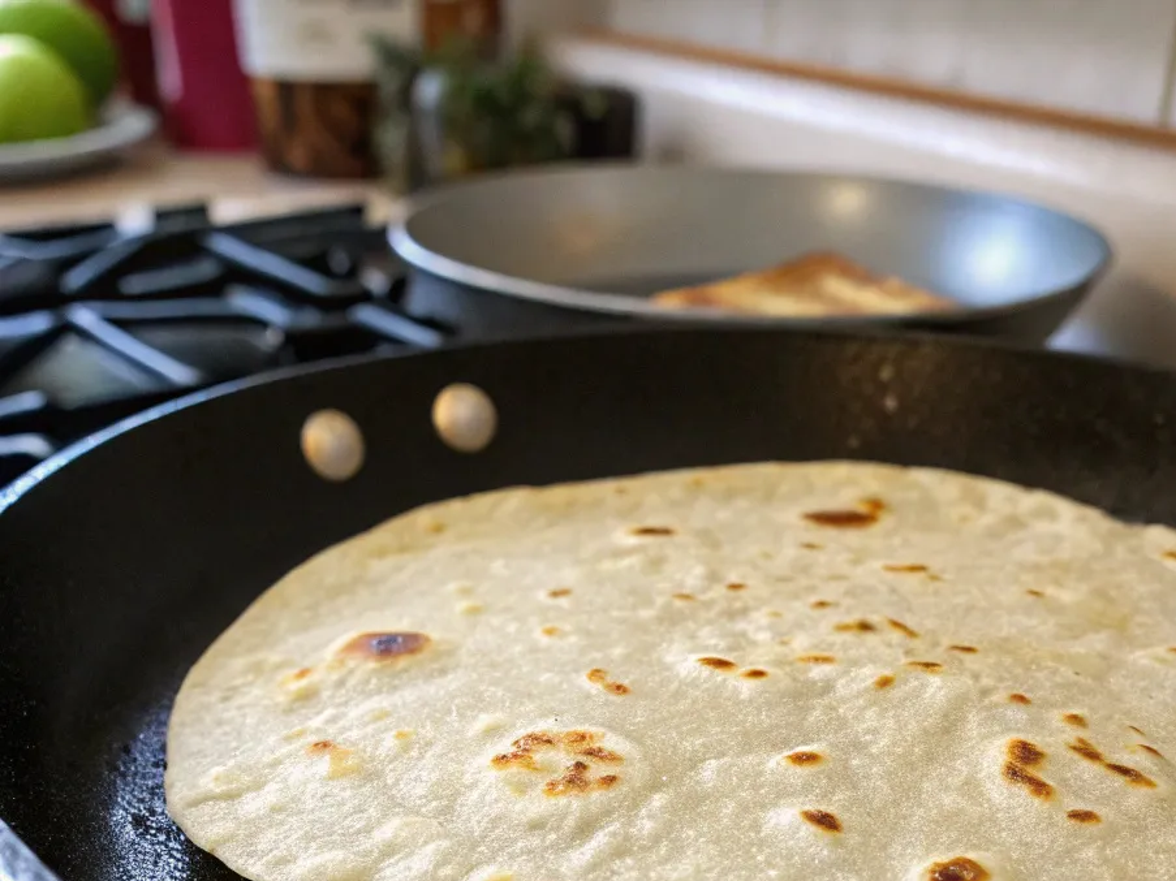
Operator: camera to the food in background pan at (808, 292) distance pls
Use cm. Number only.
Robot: 68.4
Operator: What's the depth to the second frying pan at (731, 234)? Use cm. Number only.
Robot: 78.0
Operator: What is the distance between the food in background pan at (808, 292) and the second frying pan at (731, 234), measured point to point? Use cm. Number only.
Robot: 10.6
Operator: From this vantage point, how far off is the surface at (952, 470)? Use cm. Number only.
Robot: 60.9
